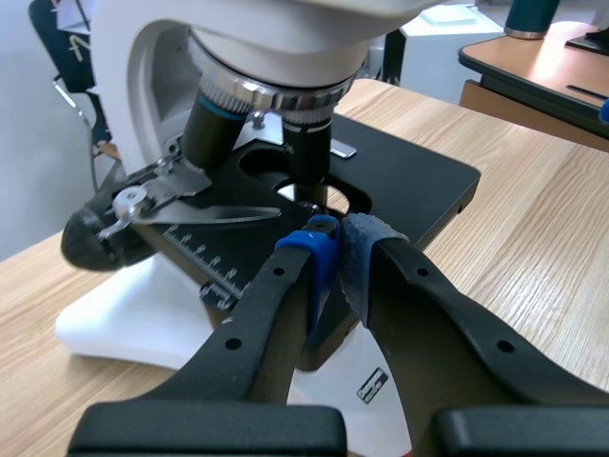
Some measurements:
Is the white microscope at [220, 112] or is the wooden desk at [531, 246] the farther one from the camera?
The wooden desk.

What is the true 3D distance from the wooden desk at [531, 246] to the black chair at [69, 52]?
128.7 centimeters.

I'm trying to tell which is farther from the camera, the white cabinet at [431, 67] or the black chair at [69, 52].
The white cabinet.

